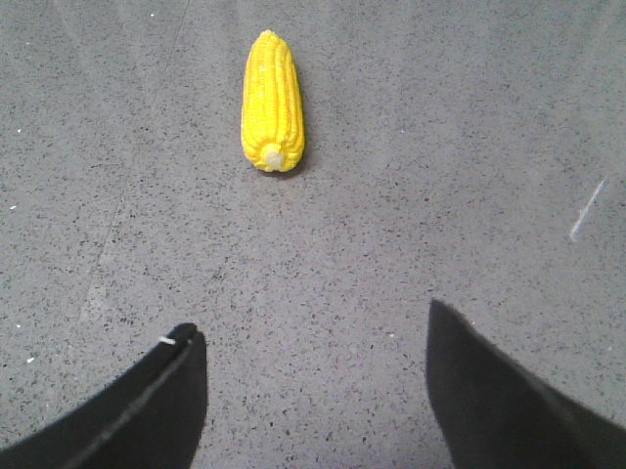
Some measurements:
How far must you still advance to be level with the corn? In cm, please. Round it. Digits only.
29

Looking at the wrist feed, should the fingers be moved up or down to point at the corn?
up

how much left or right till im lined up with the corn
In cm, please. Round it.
3 to the left

